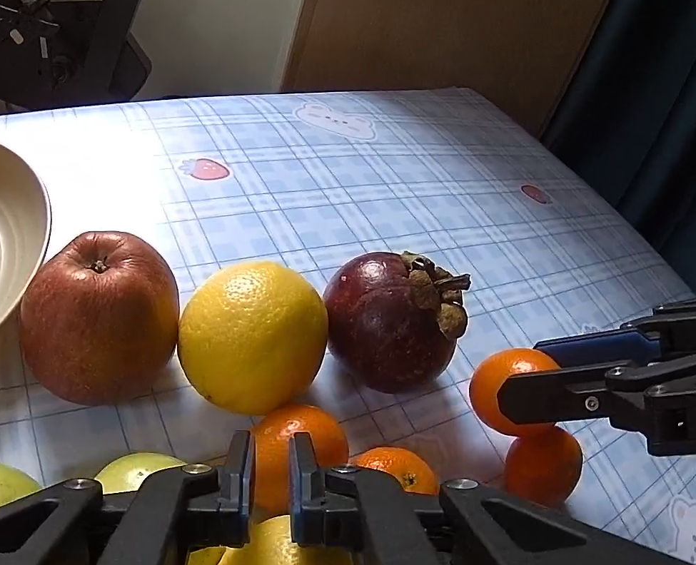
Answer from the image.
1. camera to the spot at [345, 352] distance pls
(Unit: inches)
8.3 inches
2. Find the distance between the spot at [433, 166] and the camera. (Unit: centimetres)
40.4 centimetres
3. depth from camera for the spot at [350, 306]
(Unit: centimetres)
20.8 centimetres
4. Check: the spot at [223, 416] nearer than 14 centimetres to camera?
Nope
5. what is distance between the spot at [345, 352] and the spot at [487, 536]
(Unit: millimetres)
140 millimetres
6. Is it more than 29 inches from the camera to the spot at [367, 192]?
Nope
